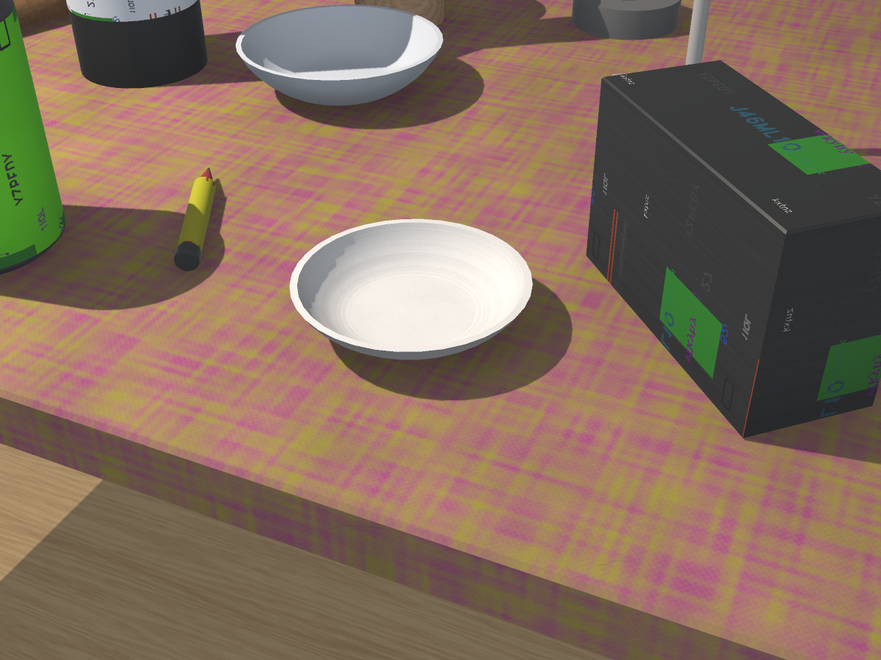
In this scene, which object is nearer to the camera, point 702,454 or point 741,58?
point 702,454

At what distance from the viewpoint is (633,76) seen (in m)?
0.431

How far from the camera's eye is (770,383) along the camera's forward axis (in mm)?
369

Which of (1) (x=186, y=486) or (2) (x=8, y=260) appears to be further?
(2) (x=8, y=260)

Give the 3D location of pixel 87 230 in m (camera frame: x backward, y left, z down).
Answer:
(-0.501, 0.163, -0.046)

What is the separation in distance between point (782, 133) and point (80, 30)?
0.418 meters

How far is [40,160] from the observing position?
0.466 meters

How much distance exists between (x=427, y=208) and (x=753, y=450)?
0.207m

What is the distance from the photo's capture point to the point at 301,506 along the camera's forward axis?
365mm

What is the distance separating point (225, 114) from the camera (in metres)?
0.605

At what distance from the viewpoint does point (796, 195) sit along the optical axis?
0.351 m

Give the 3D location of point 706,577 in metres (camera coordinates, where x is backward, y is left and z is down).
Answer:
(-0.330, -0.081, 0.076)

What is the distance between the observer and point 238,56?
2.208 feet

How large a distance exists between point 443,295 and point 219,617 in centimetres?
86.4

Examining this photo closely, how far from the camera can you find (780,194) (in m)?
0.351

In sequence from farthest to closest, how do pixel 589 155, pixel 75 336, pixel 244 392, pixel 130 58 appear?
pixel 130 58, pixel 589 155, pixel 75 336, pixel 244 392

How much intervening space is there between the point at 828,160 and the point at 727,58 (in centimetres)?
31.9
